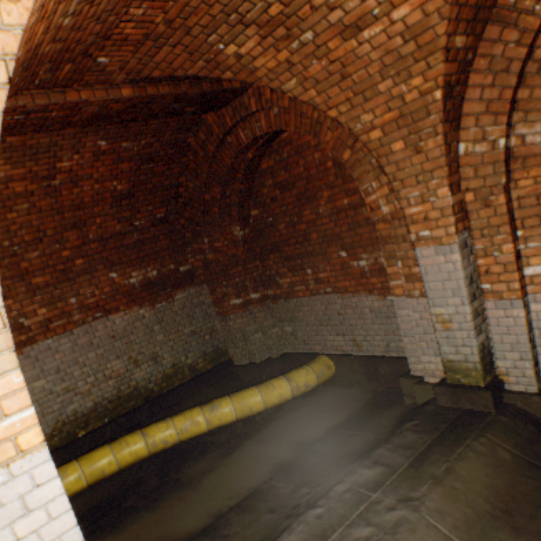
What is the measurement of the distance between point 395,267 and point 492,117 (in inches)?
74.6

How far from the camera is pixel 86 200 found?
21.6 ft

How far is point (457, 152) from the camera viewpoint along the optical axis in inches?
179

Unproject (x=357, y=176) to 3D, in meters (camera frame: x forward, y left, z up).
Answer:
(5.63, -1.02, 1.08)

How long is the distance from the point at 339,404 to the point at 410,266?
2737 mm

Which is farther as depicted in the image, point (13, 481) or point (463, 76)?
point (463, 76)

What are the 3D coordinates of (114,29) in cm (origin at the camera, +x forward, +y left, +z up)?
(382, 129, 193)

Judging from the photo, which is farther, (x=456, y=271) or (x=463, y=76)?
(x=456, y=271)

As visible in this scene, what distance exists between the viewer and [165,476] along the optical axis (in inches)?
232

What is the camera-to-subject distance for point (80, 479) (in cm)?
546

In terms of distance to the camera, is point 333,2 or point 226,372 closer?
point 333,2

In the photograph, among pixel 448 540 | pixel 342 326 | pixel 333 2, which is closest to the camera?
pixel 448 540

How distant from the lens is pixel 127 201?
7135 mm

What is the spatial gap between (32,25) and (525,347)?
189 inches

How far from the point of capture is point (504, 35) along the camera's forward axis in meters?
4.09

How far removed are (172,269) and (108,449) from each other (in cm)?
340

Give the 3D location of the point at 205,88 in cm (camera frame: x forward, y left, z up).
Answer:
(569, 82, 216)

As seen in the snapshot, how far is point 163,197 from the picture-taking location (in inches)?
300

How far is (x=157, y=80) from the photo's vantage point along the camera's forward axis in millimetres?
5063

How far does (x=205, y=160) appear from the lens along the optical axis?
7.37m

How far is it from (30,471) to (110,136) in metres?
5.16

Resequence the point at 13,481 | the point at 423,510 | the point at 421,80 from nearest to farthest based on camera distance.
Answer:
the point at 13,481 → the point at 423,510 → the point at 421,80

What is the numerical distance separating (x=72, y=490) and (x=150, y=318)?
3.11 metres
